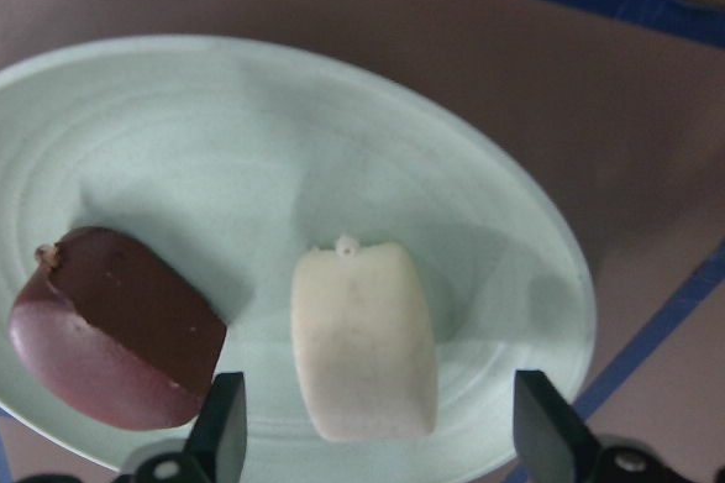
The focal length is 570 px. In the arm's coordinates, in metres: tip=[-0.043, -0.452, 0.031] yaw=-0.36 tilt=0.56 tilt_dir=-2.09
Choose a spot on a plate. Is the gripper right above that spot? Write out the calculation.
Plate: at (235, 152)
Where the gripper would land: (377, 396)
Error right in the picture ≈ -0.042 m
Error up in the picture ≈ 0.058 m
Picture right, in the arm's axes = (cos(yaw), sin(yaw)) = (cos(-0.36), sin(-0.36)) = (0.936, -0.352)
Picture up, in the arm's axes = (-sin(yaw), cos(yaw)) = (0.352, 0.936)
Move = error right × picture right + error up × picture up = -0.042 × (0.936, -0.352) + 0.058 × (0.352, 0.936) = (-0.019, 0.069) m
Goal = tip + move = (-0.043, -0.452) + (-0.019, 0.069) = (-0.062, -0.383) m
Distance to move = √((-0.019)² + 0.069²) = 0.072 m
Lined up (within 0.02 m)? 0.072 ≥ 0.02, so no
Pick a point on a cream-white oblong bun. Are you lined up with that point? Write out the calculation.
Cream-white oblong bun: at (361, 321)
Where the gripper would land: (377, 396)
Error right in the picture ≈ -0.005 m
Error up in the picture ≈ 0.026 m
Picture right, in the arm's axes = (cos(yaw), sin(yaw)) = (cos(-0.36), sin(-0.36)) = (0.936, -0.352)
Picture up, in the arm's axes = (-sin(yaw), cos(yaw)) = (0.352, 0.936)
Move = error right × picture right + error up × picture up = -0.005 × (0.936, -0.352) + 0.026 × (0.352, 0.936) = (0.004, 0.026) m
Goal = tip + move = (-0.043, -0.452) + (0.004, 0.026) = (-0.039, -0.426) m
Distance to move = √(0.004² + 0.026²) = 0.026 m
Lined up (within 0.02 m)? 0.026 ≥ 0.02, so no
